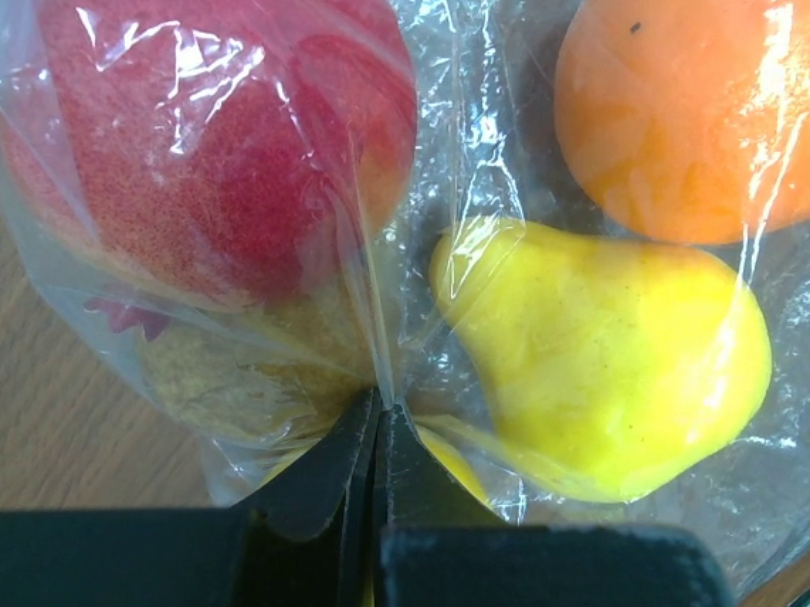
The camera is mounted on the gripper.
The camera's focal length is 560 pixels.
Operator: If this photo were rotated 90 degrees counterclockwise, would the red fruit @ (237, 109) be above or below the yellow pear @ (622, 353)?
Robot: Below.
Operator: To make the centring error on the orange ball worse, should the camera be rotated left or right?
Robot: Left.
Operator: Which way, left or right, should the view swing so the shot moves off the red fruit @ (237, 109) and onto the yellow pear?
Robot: Right.
